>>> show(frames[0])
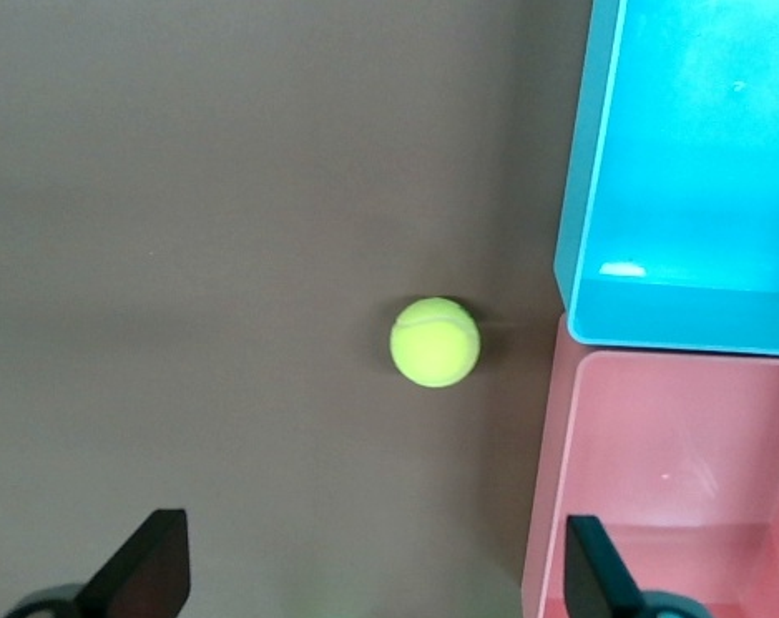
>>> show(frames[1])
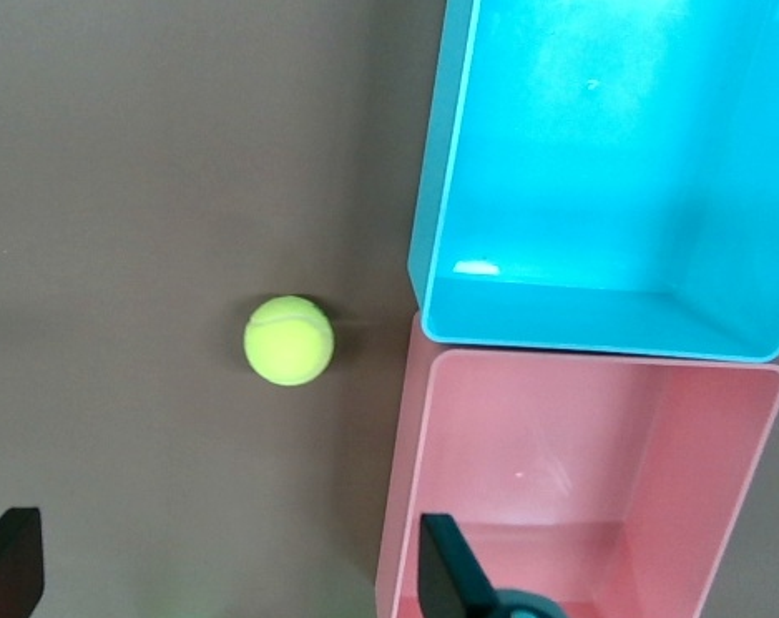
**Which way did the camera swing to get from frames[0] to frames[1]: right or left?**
right

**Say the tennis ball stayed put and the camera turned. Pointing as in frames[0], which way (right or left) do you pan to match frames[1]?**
right

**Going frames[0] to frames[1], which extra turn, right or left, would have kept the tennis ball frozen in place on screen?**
left

